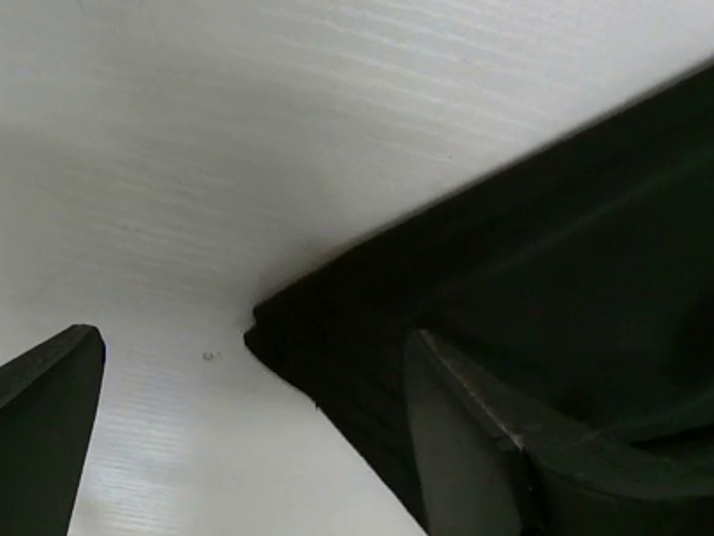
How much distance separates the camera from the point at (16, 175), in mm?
157 millimetres.

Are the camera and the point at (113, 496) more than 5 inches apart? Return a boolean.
True

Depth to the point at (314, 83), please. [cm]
15.2 centimetres.

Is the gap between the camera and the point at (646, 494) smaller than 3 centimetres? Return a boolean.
False

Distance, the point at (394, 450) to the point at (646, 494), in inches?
6.7 inches.

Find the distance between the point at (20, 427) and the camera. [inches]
3.9 inches.

